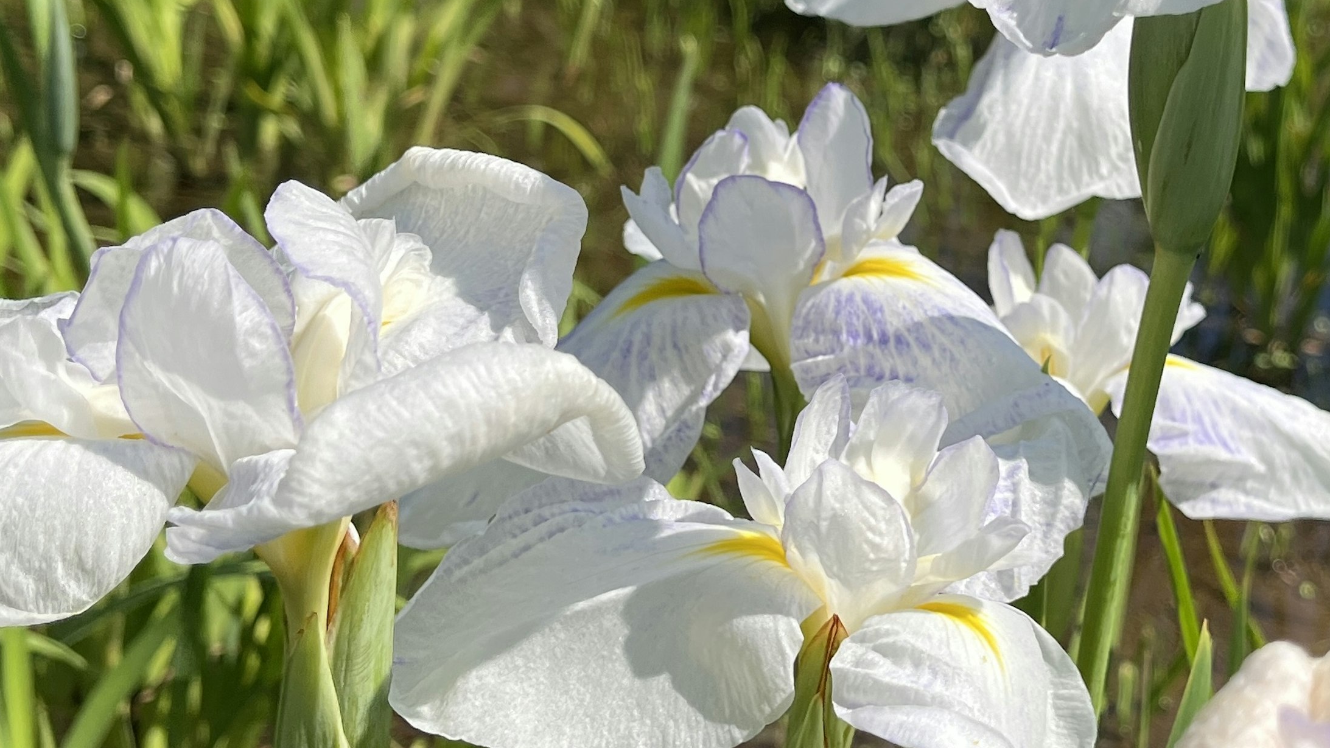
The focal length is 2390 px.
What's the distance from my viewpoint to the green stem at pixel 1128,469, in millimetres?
~389 millimetres.
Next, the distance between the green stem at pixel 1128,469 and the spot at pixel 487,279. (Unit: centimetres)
~10.8 centimetres.
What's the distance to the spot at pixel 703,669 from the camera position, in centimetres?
~36.6 centimetres.
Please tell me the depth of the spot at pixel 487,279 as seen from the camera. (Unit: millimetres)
~384 millimetres.
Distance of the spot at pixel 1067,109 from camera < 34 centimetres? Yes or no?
No.
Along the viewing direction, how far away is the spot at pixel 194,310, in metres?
~0.338 metres.
